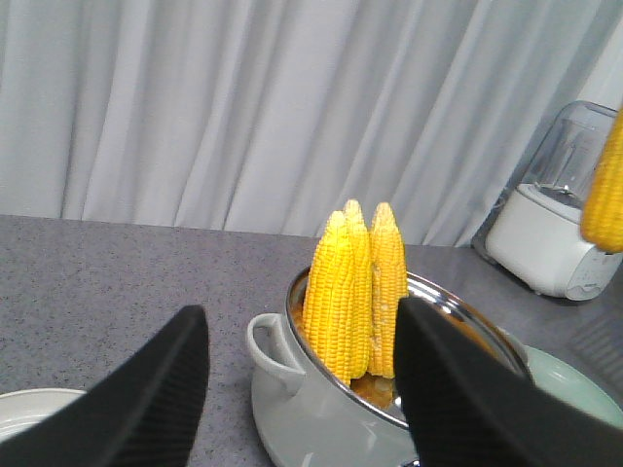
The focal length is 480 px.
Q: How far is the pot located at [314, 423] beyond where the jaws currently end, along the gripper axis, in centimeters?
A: 18.7
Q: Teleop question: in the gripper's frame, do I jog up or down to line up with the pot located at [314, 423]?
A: down
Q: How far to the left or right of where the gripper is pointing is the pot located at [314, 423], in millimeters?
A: right: 15
